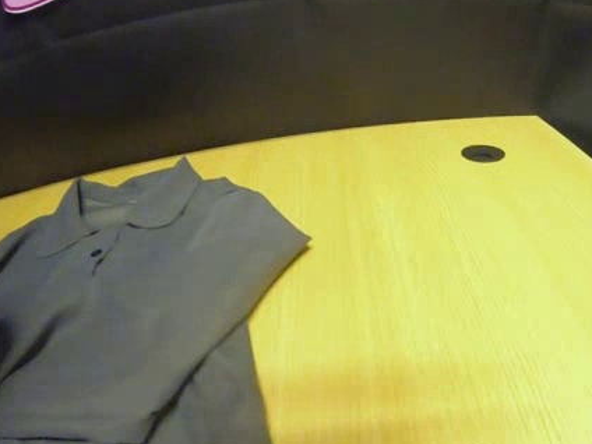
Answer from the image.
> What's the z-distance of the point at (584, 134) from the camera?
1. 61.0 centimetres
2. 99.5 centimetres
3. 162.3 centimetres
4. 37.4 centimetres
1.
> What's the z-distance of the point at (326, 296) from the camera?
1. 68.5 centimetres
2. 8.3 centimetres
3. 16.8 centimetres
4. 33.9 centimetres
4.
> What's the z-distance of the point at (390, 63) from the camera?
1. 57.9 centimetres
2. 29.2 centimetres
1.
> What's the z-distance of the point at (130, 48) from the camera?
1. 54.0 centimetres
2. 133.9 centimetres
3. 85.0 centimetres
1.
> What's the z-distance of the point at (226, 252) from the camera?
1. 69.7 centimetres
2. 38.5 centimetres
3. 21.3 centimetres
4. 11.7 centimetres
2.
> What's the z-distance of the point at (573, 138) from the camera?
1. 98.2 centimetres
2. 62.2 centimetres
2.
